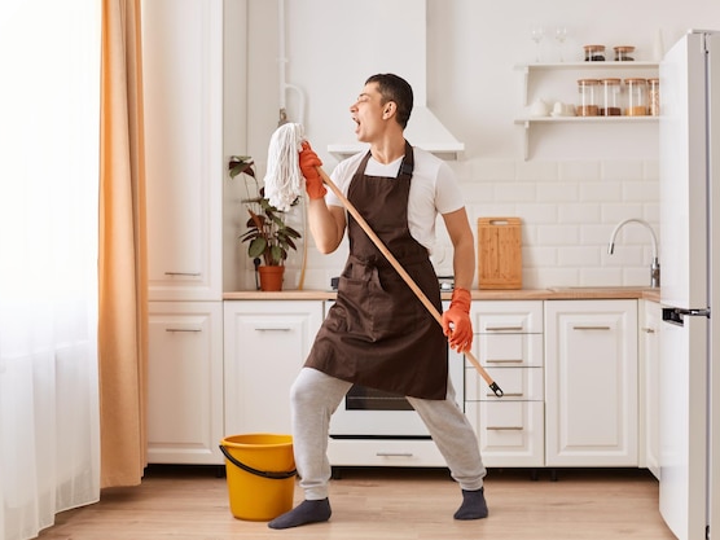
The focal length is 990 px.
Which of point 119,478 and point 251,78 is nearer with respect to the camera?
point 119,478

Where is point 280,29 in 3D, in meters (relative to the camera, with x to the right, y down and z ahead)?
(-0.39, -1.19, 4.86)

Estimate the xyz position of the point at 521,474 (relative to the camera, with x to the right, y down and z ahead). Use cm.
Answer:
(70, 89, 429)

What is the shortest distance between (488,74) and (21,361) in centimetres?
269

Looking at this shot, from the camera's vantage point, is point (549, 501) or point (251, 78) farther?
point (251, 78)

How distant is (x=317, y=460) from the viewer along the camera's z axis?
11.1 ft

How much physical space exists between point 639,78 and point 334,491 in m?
2.42

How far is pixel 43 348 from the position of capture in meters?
3.29

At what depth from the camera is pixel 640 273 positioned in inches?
186

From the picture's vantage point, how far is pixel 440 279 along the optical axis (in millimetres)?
4578

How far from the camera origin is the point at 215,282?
422 centimetres

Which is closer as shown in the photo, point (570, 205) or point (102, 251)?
point (102, 251)

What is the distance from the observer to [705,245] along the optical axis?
115 inches

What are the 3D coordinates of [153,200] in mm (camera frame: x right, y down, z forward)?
(-885, -300, 4236)

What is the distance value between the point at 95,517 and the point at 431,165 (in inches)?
69.6

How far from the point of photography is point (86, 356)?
11.9ft

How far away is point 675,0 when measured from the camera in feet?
15.6

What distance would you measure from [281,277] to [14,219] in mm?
1640

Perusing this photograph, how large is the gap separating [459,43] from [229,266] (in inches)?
61.8

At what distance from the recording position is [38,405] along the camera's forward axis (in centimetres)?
326

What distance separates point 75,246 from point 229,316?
87 centimetres
